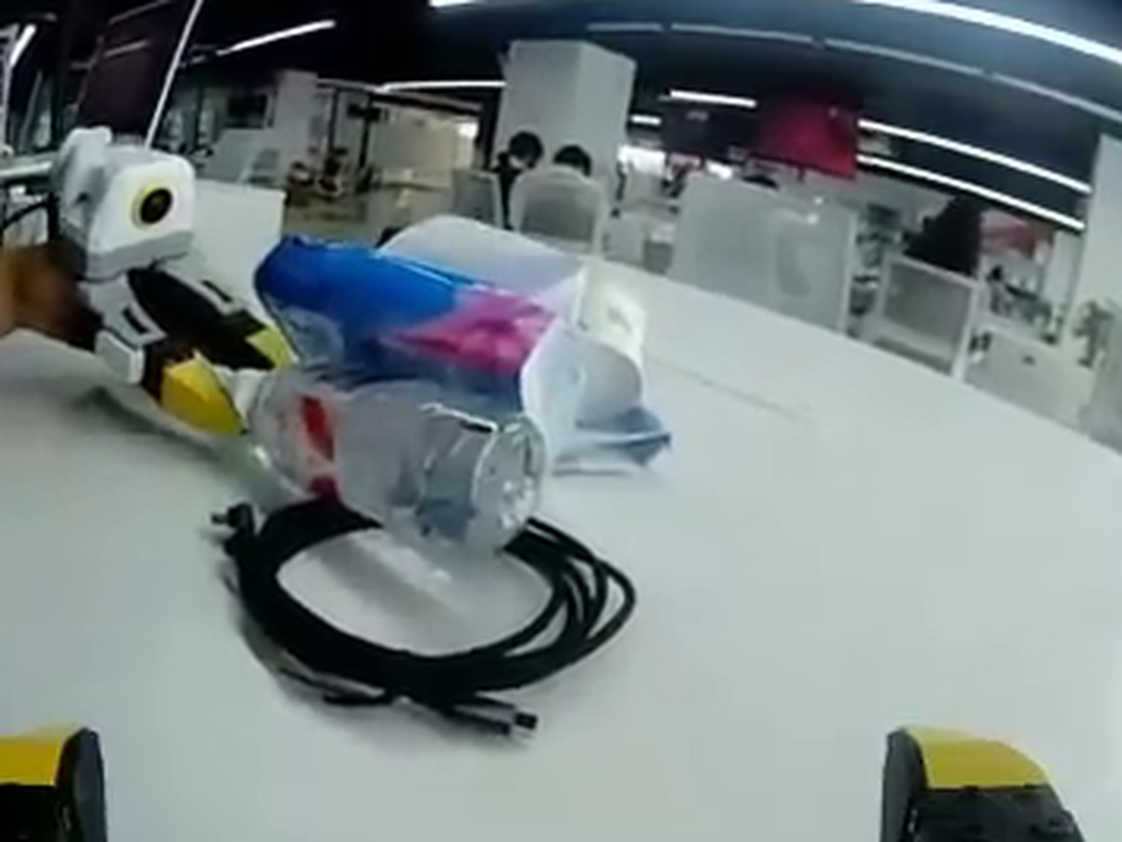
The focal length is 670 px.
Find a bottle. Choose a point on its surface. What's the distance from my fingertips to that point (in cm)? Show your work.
Where the fingertips would meet: at (533, 717), depth: about 12.8 cm
Bottle: at (436, 471), depth: about 23.5 cm
Forward = object depth - fingertip depth = 23.5 - 12.8 = 10.7 cm
Right of the fingertips: about -2.6 cm
Down from the fingertips: about -4.6 cm
Straight-line distance = sqrt(forward^2 + right^2 + down^2) = sqrt(10.7^2 + (-2.6)^2 + (-4.6)^2) = 11.9 cm
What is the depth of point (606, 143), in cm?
441.1
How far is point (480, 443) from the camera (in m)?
0.230
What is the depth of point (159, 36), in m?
0.728
